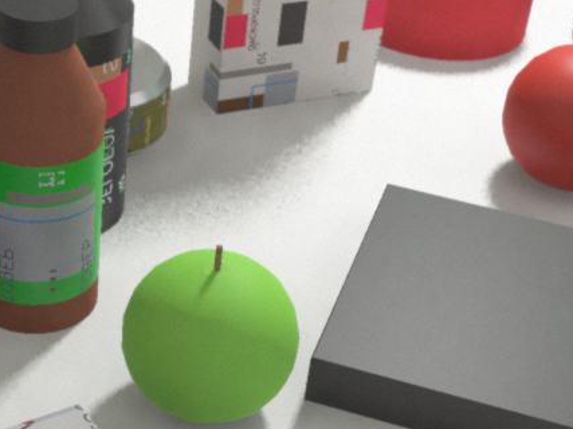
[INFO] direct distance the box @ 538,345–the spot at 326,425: 9.1 cm
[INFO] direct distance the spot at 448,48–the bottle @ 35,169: 35.2 cm
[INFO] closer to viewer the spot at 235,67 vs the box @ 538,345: The box @ 538,345
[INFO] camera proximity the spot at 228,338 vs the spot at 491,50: The spot at 228,338
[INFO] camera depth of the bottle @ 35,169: 50.3 cm
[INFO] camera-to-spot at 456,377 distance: 51.9 cm
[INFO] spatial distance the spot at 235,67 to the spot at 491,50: 17.7 cm
